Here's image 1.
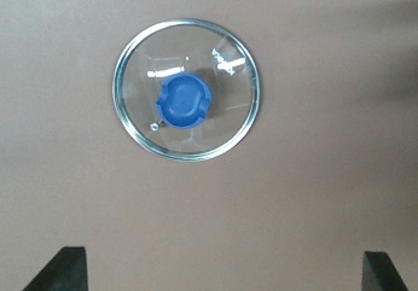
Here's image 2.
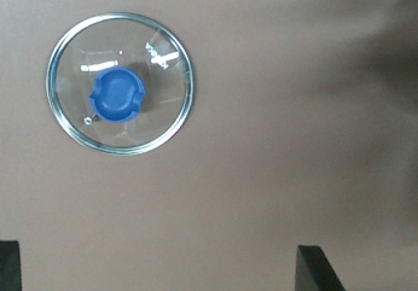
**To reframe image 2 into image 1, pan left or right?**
Left

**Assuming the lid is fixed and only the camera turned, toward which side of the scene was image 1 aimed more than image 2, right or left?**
Left

